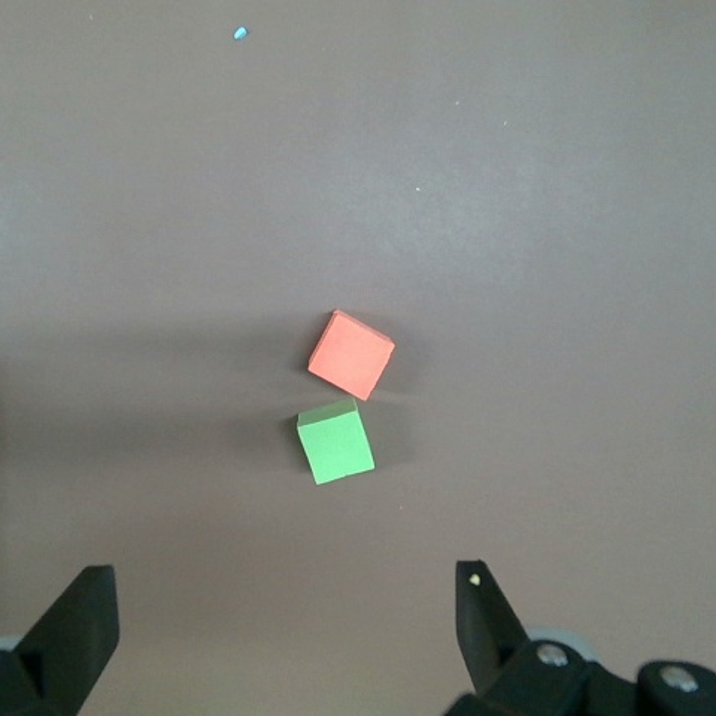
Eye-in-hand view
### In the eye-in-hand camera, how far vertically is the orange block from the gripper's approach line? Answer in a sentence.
According to the wrist camera, the orange block sits relative to the claw's center line at 2.0 centimeters up.

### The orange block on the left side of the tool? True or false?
False

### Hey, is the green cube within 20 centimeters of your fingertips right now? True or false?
False

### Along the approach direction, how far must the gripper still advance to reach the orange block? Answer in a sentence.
Depth-wise, along the approach, the orange block lies in front of the fingers by 37.0 centimeters.

